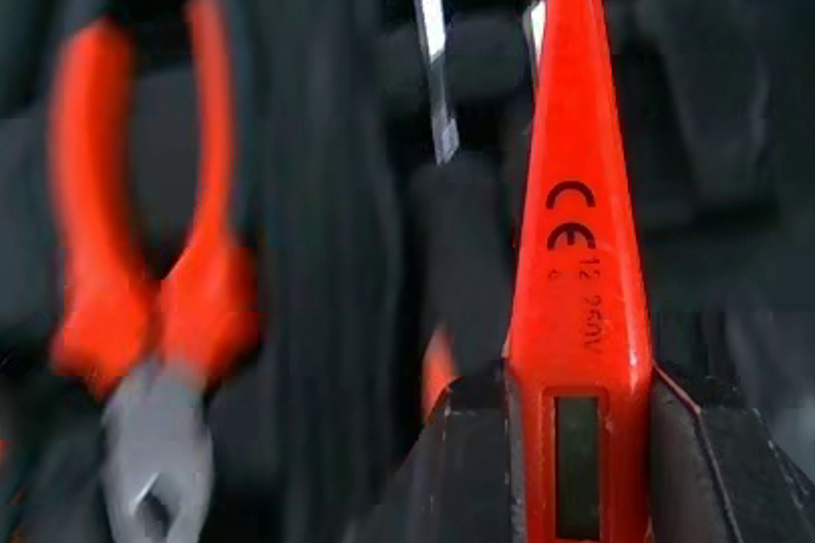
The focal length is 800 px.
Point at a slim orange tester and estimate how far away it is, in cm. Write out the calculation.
Location: (568, 385)
Opposite edges: (508, 377), (650, 376)
Span in pixels = √((650 - 508)² + (377 - 376)²) = 142 px
Physical span ≈ 1.6 cm
Distance from the camera = focal length · physical span / span in pixels = 800 · 1.6 / 142 = 9.0 cm
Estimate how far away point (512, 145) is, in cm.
17.1
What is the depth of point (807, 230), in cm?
16.9
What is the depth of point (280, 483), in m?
0.15
